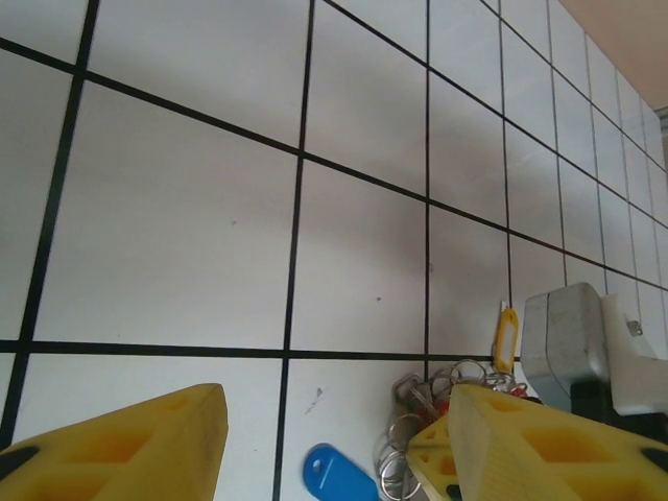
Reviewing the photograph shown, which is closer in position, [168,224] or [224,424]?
[224,424]

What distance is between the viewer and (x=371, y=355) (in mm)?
224

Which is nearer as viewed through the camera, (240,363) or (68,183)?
(68,183)

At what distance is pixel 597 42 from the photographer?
535 mm

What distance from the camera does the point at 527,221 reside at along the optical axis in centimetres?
35.3

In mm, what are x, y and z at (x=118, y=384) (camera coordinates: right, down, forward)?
(-77, 47, 147)

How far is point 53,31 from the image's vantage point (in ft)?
0.490

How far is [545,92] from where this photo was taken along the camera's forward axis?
41.0 cm

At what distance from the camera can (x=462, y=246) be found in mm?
289

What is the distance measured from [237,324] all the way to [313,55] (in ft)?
0.493

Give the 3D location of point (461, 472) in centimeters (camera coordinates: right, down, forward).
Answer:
(2.8, 4.7, 8.7)

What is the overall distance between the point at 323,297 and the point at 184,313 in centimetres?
7.0

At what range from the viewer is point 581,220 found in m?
0.427

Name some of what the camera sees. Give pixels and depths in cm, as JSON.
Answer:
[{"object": "blue tag", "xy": [339, 475], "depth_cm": 19.8}, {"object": "yellow tag", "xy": [506, 336], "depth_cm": 30.7}]

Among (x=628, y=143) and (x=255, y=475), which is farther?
(x=628, y=143)

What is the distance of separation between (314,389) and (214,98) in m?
0.143

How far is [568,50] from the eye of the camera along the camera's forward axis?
466mm

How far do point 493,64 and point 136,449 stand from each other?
15.08 inches
